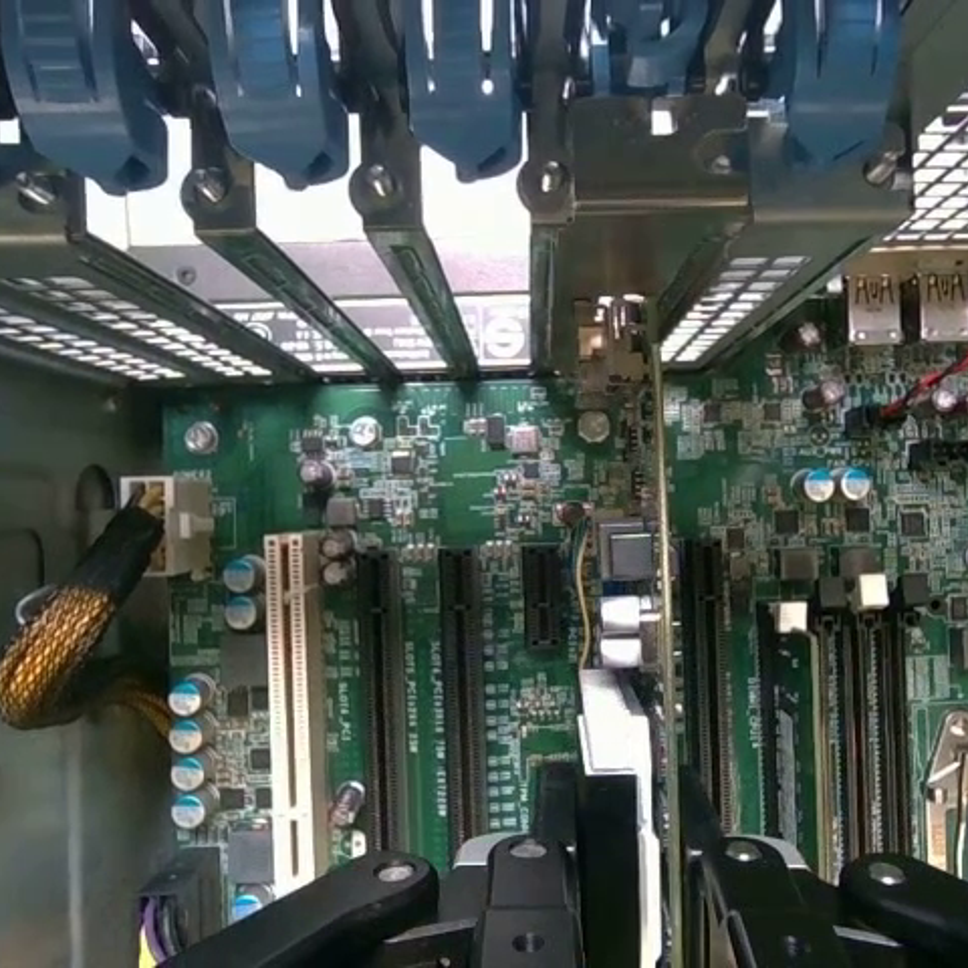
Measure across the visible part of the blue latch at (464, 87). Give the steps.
True size ≈ 1.1 cm
Edge pixels: (408, 92), (515, 84)
Size in the image = √((515 − 408)² + (92 − 84)²) = 107 px
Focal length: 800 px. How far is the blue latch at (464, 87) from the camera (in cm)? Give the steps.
Distance from the camera = focal length × true size / size in the image = 800 × 1.1 / 107 = 8.2 cm
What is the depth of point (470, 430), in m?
0.205
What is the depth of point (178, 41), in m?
0.087
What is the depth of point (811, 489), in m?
0.200
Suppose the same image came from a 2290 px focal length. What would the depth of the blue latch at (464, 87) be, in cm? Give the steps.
Distance from the camera = focal length × true size / size in the image = 2290 × 1.1 / 107 = 23.5 cm
